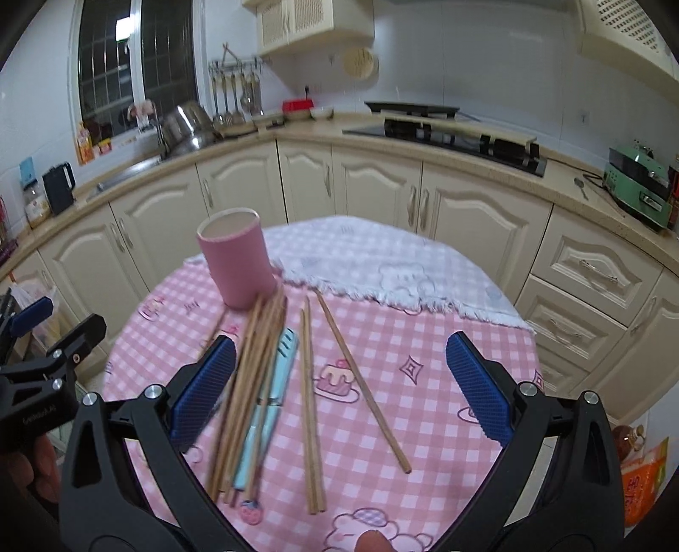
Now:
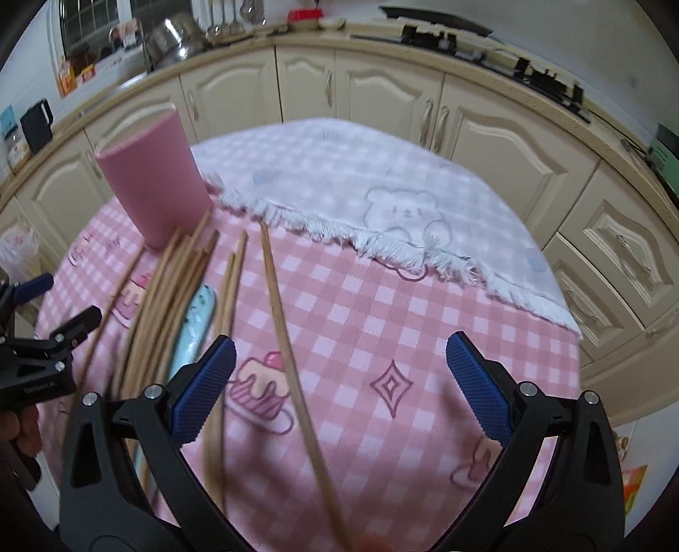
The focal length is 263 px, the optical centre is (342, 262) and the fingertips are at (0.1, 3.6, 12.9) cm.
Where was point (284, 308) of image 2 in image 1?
[342, 337]
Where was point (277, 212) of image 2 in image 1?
[325, 284]
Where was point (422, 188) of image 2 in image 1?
[414, 261]
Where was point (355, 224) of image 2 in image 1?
[375, 287]
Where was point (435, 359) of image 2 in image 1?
[434, 352]
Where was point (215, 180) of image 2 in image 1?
[278, 264]
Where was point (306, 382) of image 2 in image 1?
[363, 372]
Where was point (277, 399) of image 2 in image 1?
[347, 384]
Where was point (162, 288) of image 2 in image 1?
[258, 333]
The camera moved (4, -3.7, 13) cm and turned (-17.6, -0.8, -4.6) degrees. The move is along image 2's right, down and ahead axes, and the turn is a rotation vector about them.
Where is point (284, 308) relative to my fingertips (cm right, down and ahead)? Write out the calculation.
In image 1: (342, 337)
Lens distortion: small
Without the rotation = (342, 337) rotated by (17.6, 0.8, 4.6) degrees = (343, 254)
Disparity in x = 343 − 284 = 59 px
Pixels from centre = 343 − 342 = 1 px
Depth = (focal length × move right − pixels from centre × move ahead) ÷ disparity = (263 × 4 − 1 × 13) ÷ 59 = (1052 − 13) ÷ 59 = 1039 ÷ 59 = 17.6 cm
Right of the camera ≈ -4.0 cm
Down from the camera ≈ 3.2 cm
From the fingertips = (right, down, depth) − fingertips = (-4.0, 3.2, 17.6) − (0.1, 3.6, 12.9) = (-4.1, -0.4, 4.7) cm
If I closed now, would that point be between the fingertips? no
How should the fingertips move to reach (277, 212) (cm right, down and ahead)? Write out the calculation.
In image 1: (325, 284)
Lens distortion: small
Without the rotation = (325, 284) rotated by (17.6, 0.8, 4.6) degrees = (330, 201)
Disparity in x = 330 − 277 = 53 px
Pixels from centre = 330 − 342 = -12 px
Depth = (focal length × move right − pixels from centre × move ahead) ÷ disparity = (263 × 4 − (-12) × 13) ÷ 53 = (1052 − (-156)) ÷ 53 = 1208 ÷ 53 = 22.8 cm
Right of the camera ≈ -5.8 cm
Down from the camera ≈ -4.4 cm
From the fingertips = (right, down, depth) − fingertips = (-5.8, -4.4, 22.8) − (0.1, 3.6, 12.9) = (-5.9, -8.0, 9.9) cm
If I closed now, would that point be between the fingertips? no
